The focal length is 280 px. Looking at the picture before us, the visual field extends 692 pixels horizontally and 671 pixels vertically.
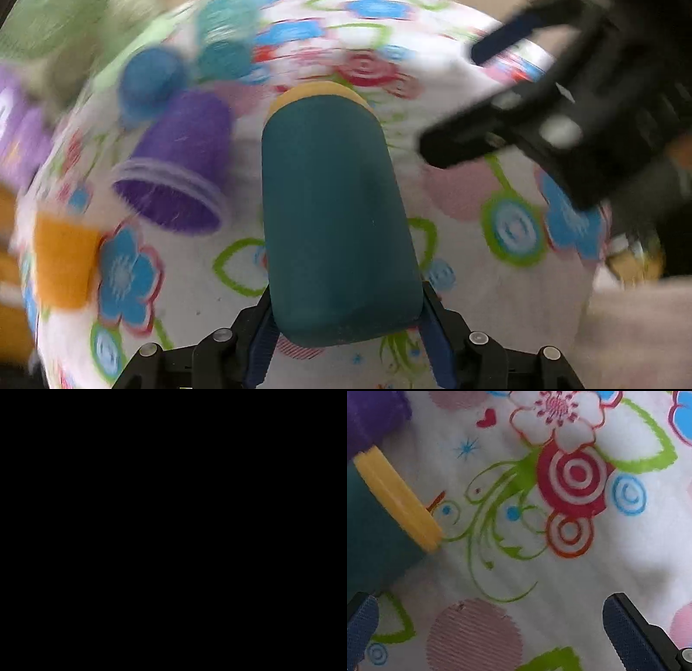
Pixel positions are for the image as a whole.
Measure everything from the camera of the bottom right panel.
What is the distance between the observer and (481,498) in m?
0.174

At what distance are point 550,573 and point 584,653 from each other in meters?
0.053

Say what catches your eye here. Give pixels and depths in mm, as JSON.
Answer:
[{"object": "purple cup", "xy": [351, 414], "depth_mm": 133}, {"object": "desk", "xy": [652, 547], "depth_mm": 167}]

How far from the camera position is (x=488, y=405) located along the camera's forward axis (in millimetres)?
187

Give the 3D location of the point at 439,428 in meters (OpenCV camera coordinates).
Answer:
(-0.056, -0.073, 0.184)

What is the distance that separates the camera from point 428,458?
0.180 m

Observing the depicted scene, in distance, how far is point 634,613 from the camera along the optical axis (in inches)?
3.79

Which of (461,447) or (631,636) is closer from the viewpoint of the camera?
(631,636)

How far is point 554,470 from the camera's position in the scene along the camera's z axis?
177 millimetres

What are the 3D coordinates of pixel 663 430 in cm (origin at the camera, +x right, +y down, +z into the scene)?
(11.0, -7.3, 18.3)

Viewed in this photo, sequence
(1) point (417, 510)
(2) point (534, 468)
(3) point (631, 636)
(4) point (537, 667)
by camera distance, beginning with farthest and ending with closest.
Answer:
(2) point (534, 468)
(4) point (537, 667)
(1) point (417, 510)
(3) point (631, 636)

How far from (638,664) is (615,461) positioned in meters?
0.134

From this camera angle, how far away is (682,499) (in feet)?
0.566

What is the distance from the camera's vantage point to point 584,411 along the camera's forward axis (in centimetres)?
18.5

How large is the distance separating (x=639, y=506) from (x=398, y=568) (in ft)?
0.489

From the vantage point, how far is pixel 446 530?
17.0 cm

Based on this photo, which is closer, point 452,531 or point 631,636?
point 631,636

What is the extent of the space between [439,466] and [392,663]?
0.443 feet
